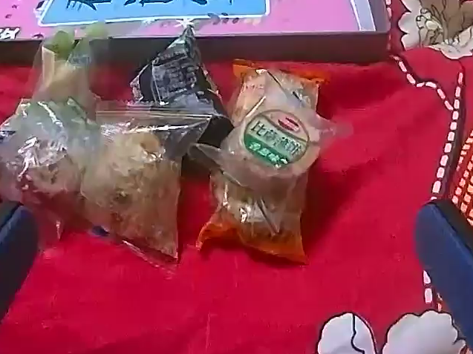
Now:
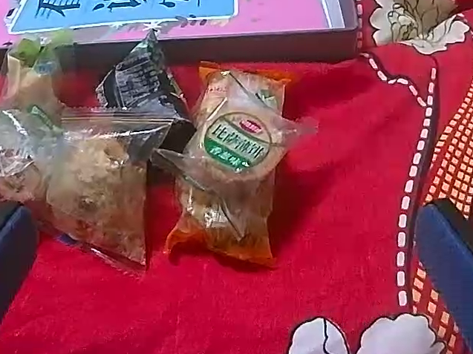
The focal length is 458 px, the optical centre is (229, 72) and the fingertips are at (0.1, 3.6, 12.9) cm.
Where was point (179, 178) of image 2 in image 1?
[215, 173]
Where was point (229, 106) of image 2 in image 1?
[267, 104]
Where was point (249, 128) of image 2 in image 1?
[287, 125]
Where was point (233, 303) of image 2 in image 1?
[263, 298]
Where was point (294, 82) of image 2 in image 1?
[326, 81]
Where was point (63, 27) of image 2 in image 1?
[96, 21]
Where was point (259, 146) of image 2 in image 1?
[297, 143]
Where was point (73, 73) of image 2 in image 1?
[107, 66]
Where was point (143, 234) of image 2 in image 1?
[176, 229]
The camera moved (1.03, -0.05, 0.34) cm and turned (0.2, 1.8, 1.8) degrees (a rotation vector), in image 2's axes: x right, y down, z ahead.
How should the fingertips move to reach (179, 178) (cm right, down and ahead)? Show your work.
Same point in image 1: (215, 173)
Lens distortion: small
Without the rotation = (215, 173) rotated by (-0.2, -1.8, -1.8) degrees = (204, 175)
Parallax in x = 204 - 179 = 25 px
Pixels from centre = 204 - 229 = -25 px
Depth = (focal length * move right - pixels from centre * move ahead) / parallax = (458 * 1.03 - (-25) * 0.34) / 25 = (471.74 - (-8.5)) / 25 = 480.24 / 25 = 19.2 cm
Right of the camera ≈ -2.2 cm
Down from the camera ≈ 4.6 cm
From the fingertips = (right, down, depth) - fingertips = (-2.2, 4.6, 19.2) - (0.1, 3.6, 12.9) = (-2.3, 1.0, 6.3) cm
Would closing now pinch that exact spot? no
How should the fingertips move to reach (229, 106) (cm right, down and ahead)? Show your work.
Same point in image 1: (267, 104)
Lens distortion: small
Without the rotation = (267, 104) rotated by (-0.2, -1.8, -1.8) degrees = (254, 105)
Parallax in x = 254 - 229 = 25 px
Pixels from centre = 254 - 229 = 25 px
Depth = (focal length * move right - pixels from centre * move ahead) / parallax = (458 * 1.03 - 25 * 0.34) / 25 = (471.74 - 8.5) / 25 = 463.24 / 25 = 18.5 cm
Right of the camera = (x - centre x) * depth / focal length = (229 - 229) * 18.5 / 458 = 0.0 cm
Down from the camera = (y - centre y) * depth / focal length = (106 - 72) * 18.5 / 458 = 1.4 cm
From the fingertips = (right, down, depth) - fingertips = (0.0, 1.4, 18.5) - (0.1, 3.6, 12.9) = (-0.1, -2.2, 5.6) cm
Would closing now pinch that exact spot? no
